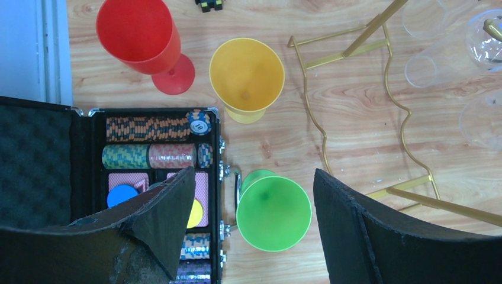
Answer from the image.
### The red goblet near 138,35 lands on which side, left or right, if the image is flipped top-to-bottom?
Left

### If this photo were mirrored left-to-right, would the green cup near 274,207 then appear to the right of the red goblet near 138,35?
No

